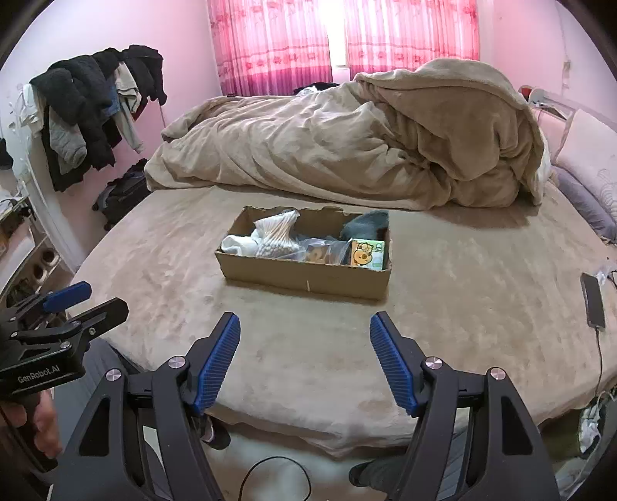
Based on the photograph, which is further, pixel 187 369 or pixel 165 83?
pixel 165 83

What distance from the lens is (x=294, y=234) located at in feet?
1.27

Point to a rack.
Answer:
(93, 116)

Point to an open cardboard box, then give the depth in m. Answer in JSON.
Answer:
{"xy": [305, 276], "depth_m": 0.328}

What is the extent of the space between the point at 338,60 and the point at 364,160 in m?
2.56

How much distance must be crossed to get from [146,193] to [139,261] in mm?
1234

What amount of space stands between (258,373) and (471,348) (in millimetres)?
299

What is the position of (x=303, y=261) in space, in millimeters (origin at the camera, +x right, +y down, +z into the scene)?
(-2, 11, 335)

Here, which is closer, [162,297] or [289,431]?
[289,431]

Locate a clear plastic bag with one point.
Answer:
[322, 251]

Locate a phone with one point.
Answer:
(593,301)

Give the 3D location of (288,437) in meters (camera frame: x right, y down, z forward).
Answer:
(-0.050, 0.566, 0.568)

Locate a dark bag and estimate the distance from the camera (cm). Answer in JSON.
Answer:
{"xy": [123, 191], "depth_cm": 120.4}

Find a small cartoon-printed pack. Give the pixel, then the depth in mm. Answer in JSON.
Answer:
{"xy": [367, 254], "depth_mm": 322}

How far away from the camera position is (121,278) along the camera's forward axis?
16.16 inches

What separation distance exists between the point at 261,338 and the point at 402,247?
11.71 inches

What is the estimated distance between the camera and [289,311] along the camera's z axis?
33.7 cm

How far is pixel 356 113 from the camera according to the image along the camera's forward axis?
18.52 inches

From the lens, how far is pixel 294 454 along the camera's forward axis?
0.52 meters

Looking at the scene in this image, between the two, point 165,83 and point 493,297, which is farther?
point 165,83

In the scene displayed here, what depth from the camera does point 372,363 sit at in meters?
0.27

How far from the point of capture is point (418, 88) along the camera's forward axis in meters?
0.34

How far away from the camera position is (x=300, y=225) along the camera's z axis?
16.56 inches
